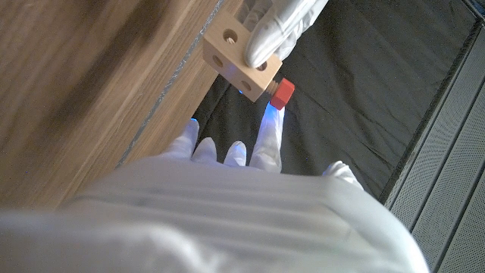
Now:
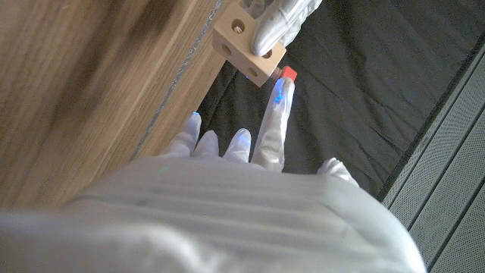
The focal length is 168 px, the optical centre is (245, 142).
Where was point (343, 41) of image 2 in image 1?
[332, 60]
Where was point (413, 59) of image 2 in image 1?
[397, 78]
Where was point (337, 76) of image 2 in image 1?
[327, 93]
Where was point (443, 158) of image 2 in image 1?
[430, 173]
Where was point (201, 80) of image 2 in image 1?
[192, 93]
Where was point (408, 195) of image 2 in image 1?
[400, 211]
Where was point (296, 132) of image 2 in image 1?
[289, 147]
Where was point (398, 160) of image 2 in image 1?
[389, 175]
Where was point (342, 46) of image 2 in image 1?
[331, 65]
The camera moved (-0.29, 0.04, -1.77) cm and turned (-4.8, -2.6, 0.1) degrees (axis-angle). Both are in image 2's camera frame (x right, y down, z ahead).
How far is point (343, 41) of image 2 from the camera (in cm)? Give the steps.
Match in image 1: (332, 60)
Lens distortion: small, but non-square pixels can throw off triangulation
Depth: about 63.8 cm
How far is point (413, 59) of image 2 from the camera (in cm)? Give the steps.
Match in image 1: (397, 78)
Lens distortion: small, but non-square pixels can throw off triangulation
Depth: about 65.2 cm
